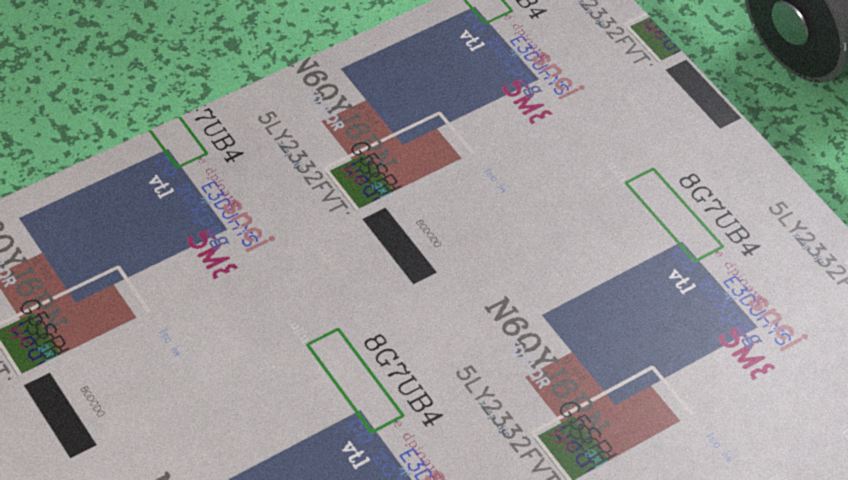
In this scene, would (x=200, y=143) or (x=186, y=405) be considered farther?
(x=200, y=143)

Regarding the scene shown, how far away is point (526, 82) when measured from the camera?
527 millimetres

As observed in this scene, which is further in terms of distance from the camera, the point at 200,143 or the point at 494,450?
the point at 200,143

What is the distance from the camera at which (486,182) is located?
50.9 centimetres

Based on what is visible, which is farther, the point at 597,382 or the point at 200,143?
the point at 200,143

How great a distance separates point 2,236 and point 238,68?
77 mm

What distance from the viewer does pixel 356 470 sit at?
46.3 centimetres

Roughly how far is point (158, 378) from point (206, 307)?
0.067 ft

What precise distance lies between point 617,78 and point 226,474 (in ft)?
0.45

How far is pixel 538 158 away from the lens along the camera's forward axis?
514mm

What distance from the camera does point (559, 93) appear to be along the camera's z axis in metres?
0.53

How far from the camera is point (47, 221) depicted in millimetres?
501

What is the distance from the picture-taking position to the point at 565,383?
47.7cm

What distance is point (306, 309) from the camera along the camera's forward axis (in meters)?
0.49

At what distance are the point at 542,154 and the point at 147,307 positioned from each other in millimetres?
96

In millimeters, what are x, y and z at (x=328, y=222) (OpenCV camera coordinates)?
(-21, -4, 502)

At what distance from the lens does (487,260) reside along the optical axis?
19.53 inches

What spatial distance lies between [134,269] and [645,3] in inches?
5.83

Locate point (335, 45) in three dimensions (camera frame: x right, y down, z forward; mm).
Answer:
(-21, -45, 535)

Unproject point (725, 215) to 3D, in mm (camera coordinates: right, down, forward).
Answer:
(66, -5, 504)

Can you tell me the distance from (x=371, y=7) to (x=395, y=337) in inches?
4.20
